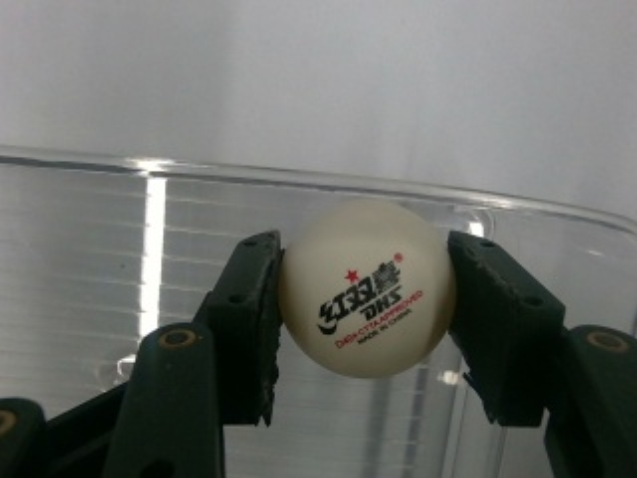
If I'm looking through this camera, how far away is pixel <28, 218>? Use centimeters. Close to 14.9 centimeters.
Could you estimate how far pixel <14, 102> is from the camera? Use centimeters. Around 14.3 centimeters.
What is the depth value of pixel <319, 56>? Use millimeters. Roughly 139 millimeters.
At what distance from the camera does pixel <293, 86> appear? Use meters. Roughly 0.140 meters from the viewpoint.
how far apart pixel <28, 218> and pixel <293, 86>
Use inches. Roughly 4.0 inches in a straight line.
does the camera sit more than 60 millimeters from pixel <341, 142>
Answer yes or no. yes
